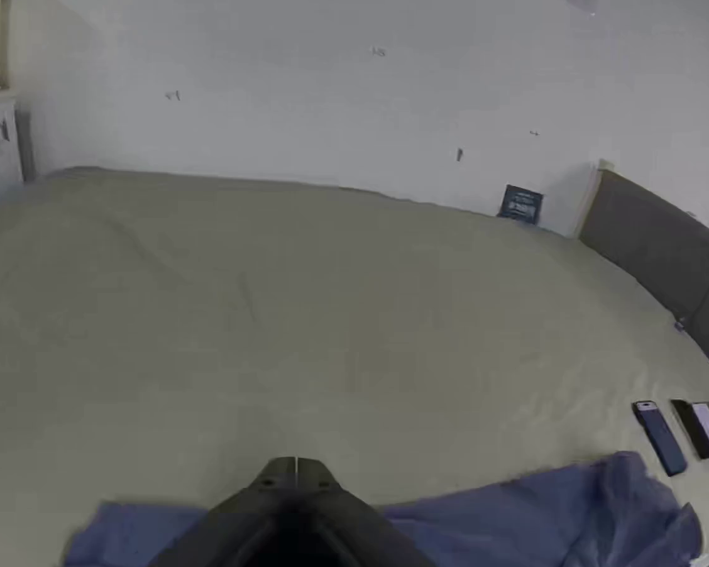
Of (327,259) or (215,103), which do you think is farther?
(215,103)

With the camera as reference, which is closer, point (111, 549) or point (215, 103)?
point (111, 549)

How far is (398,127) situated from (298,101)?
0.333 meters

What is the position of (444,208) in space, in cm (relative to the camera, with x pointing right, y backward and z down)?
(30.3, -115.9, -25.0)

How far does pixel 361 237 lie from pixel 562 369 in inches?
18.99

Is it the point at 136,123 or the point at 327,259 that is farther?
the point at 136,123

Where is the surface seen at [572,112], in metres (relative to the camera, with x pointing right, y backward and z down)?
(0.840, -1.107, -0.649)

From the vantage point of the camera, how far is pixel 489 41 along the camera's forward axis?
973 mm

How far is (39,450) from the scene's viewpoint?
218 mm

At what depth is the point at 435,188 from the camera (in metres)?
1.228

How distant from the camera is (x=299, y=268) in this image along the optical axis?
600 mm

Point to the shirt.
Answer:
[510, 534]

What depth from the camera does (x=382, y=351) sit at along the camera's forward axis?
0.459 m

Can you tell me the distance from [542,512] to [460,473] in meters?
0.099

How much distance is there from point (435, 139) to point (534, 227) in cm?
47.8

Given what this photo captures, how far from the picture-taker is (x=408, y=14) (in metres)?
0.918

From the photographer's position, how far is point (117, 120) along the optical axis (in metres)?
0.963

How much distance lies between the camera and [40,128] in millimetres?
903
